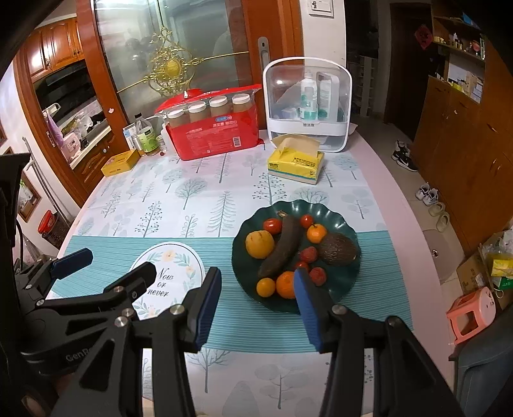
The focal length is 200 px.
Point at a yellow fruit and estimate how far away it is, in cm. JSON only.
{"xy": [259, 242], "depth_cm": 33.4}
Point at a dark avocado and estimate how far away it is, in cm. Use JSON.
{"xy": [337, 249], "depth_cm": 30.4}
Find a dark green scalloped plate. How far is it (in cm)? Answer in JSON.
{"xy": [340, 280], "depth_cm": 30.6}
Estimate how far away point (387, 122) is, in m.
2.341
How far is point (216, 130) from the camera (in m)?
0.549
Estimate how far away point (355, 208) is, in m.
0.421
